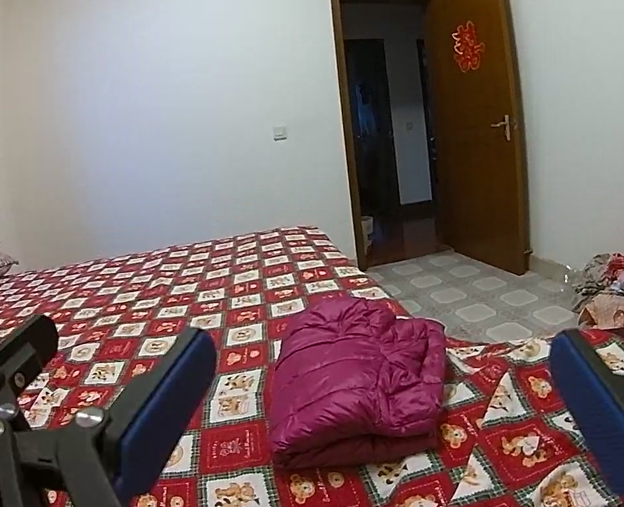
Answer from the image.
Operator: What is the Euclidean distance between the surface at (x=319, y=20) and the surface at (x=298, y=469)? A rough figure will do.
Robot: Around 9 feet.
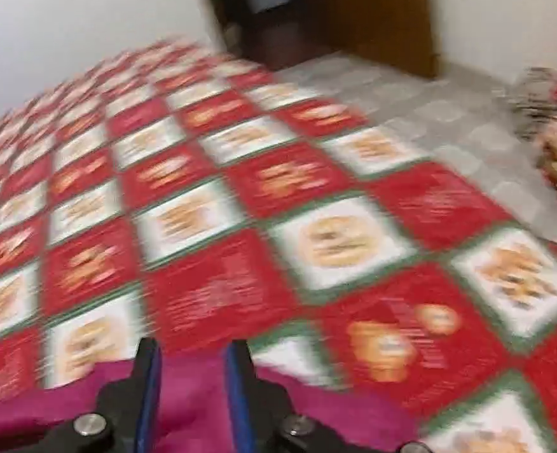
Operator: What is the Euclidean distance between the surface at (x=478, y=140) and the surface at (x=368, y=311)? A rough figure will do.
Robot: Around 5 feet.
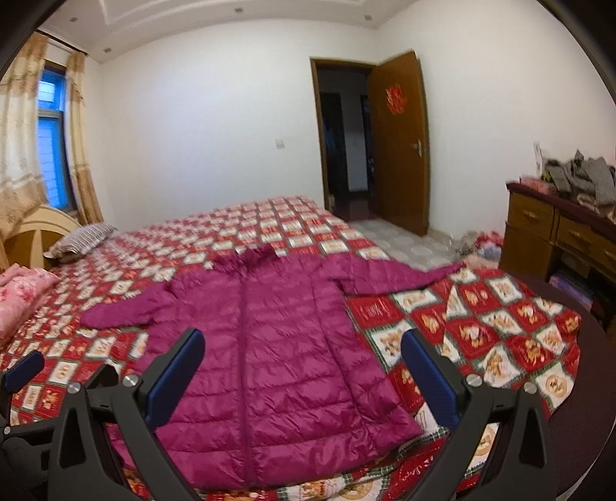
Operator: What is the Euclidean distance between the surface at (x=369, y=131) and the surface at (x=338, y=271)? A rough figure will do.
Robot: Around 14 feet.
